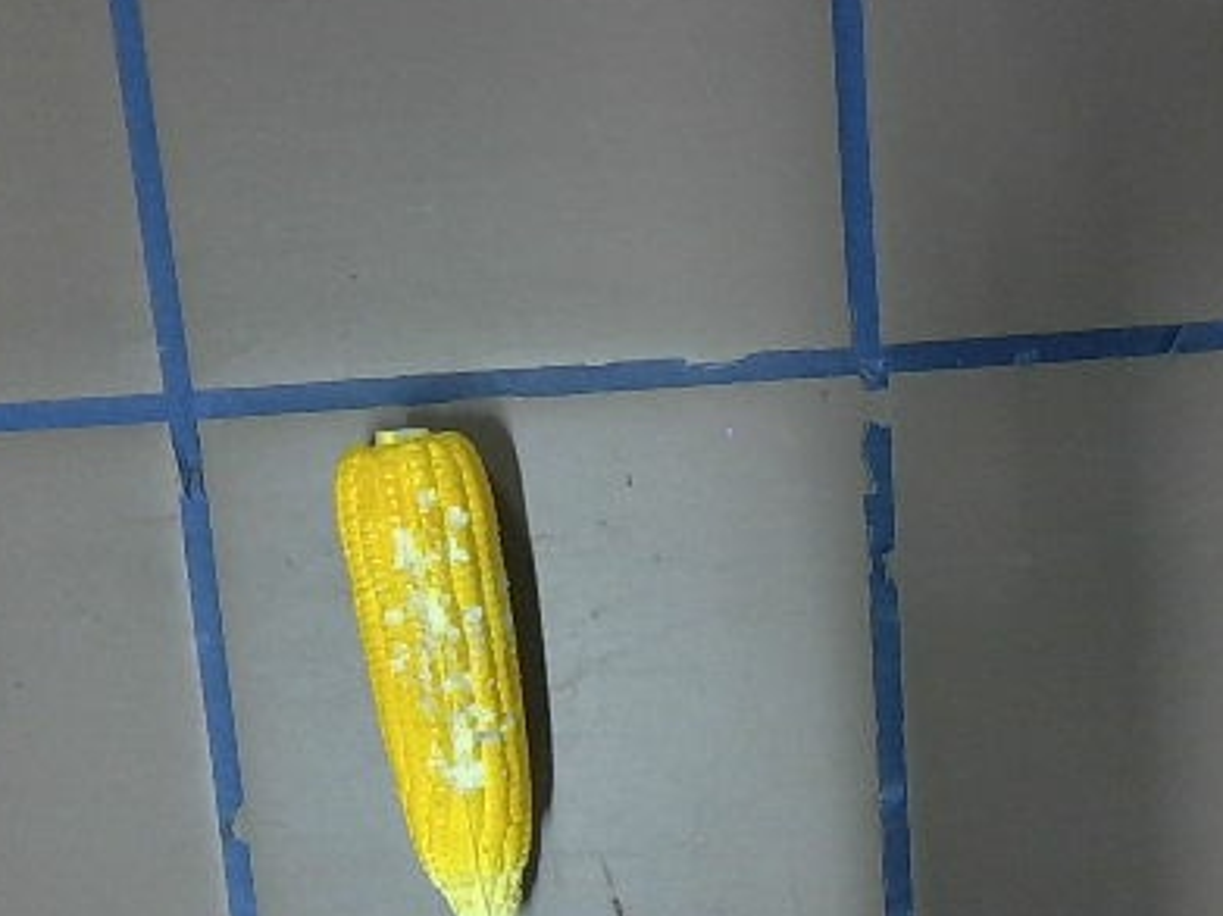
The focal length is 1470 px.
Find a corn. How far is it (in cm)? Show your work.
Position in the image: (417, 526)
Edge pixels: (377, 705), (518, 677)
Size in pixels = √((518 − 377)² + (705 − 677)²) = 144 px
Physical size ≈ 4.6 cm
Distance = focal length × physical size ÷ size in pixels = 1470 × 4.6 ÷ 144 = 47.0 cm
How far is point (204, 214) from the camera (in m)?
0.49
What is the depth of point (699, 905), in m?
0.53
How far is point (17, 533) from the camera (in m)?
0.51
